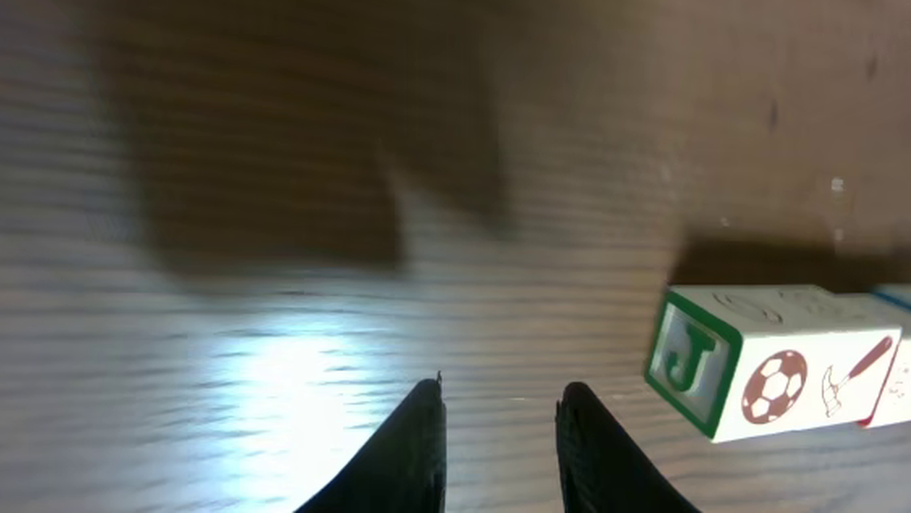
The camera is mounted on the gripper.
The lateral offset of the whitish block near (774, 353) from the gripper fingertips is 0.066 metres right.
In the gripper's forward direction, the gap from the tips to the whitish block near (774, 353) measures 0.028 metres.
